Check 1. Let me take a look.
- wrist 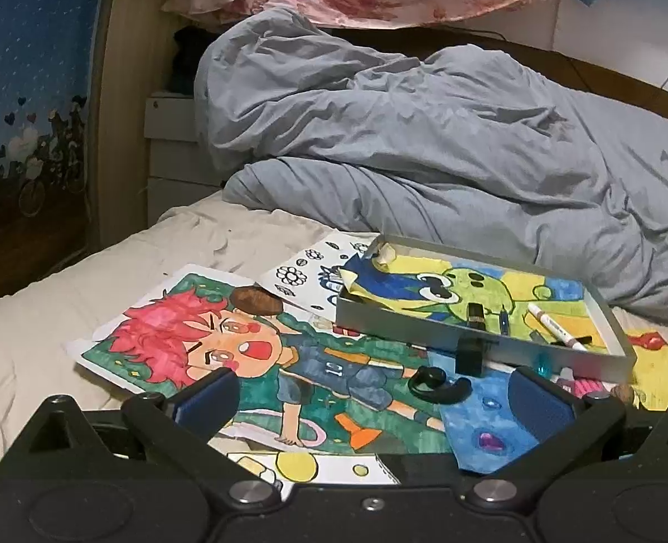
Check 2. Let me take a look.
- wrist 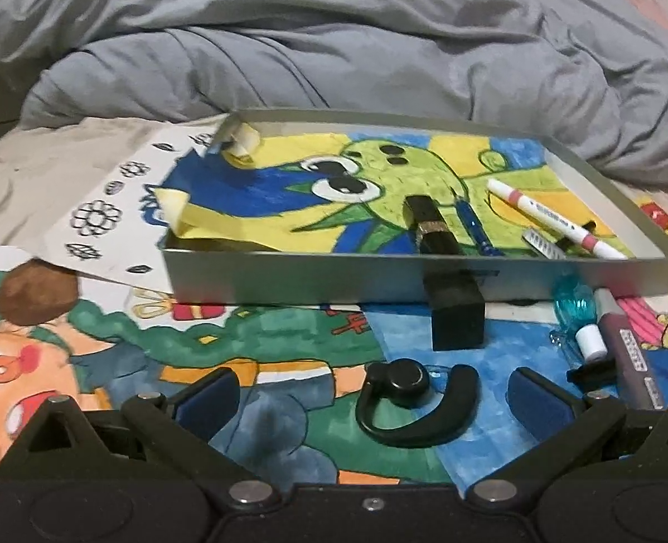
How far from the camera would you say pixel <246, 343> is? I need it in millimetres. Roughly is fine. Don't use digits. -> Two hundred one millimetres.
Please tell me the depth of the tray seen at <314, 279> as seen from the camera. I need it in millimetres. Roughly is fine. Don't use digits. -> Two hundred eleven millimetres.
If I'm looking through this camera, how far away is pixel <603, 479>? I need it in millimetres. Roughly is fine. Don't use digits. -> Fifty-three millimetres.
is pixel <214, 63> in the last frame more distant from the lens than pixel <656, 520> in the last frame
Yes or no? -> Yes.
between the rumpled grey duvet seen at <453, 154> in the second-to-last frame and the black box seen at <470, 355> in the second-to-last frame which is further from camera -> The rumpled grey duvet.
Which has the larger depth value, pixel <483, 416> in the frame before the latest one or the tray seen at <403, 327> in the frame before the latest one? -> The tray seen at <403, 327> in the frame before the latest one.
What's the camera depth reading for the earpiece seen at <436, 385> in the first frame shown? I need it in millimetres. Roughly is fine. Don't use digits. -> Three hundred seventy-one millimetres.
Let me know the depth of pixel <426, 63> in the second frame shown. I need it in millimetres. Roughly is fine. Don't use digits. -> Three hundred ninety-eight millimetres.
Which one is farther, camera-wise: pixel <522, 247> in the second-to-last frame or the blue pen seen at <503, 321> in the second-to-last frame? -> Pixel <522, 247> in the second-to-last frame.
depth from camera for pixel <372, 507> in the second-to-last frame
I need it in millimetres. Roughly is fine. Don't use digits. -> Fifty-six millimetres.
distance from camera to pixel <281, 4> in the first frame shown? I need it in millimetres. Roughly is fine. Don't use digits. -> One thousand seventy-nine millimetres.
